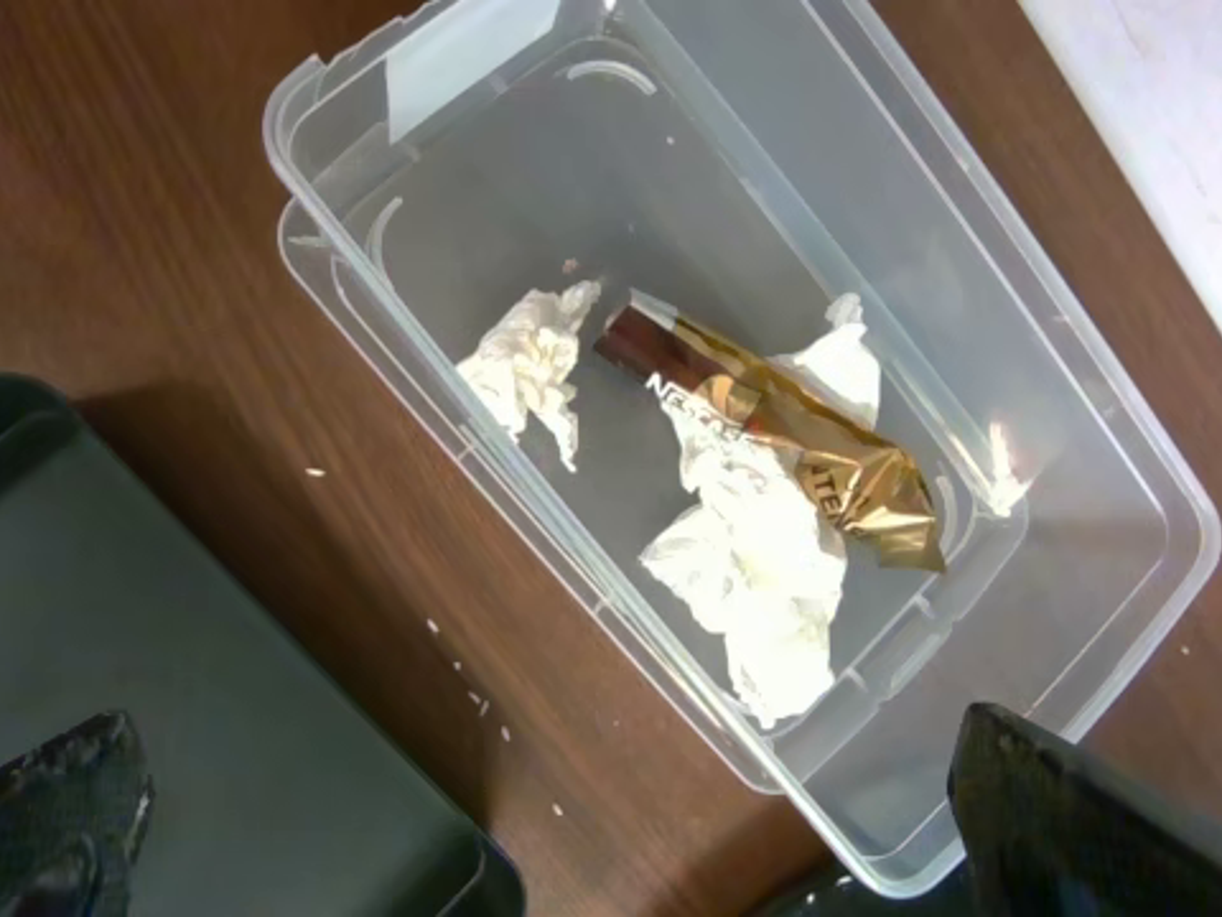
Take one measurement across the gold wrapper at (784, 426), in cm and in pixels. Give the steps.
True span ≈ 15.6 cm
Opposite edges: (626, 308), (938, 541)
Span in pixels = √((938 − 626)² + (541 − 308)²) = 389 px
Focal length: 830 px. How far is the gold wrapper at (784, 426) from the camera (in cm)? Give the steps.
Depth = focal length × true span / span in pixels = 830 × 15.6 / 389 = 33.3 cm
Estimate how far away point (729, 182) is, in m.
0.371
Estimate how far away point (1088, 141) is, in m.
0.421
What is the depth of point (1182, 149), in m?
0.395
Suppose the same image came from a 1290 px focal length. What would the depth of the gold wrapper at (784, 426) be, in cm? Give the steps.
Depth = focal length × true span / span in pixels = 1290 × 15.6 / 389 = 51.7 cm
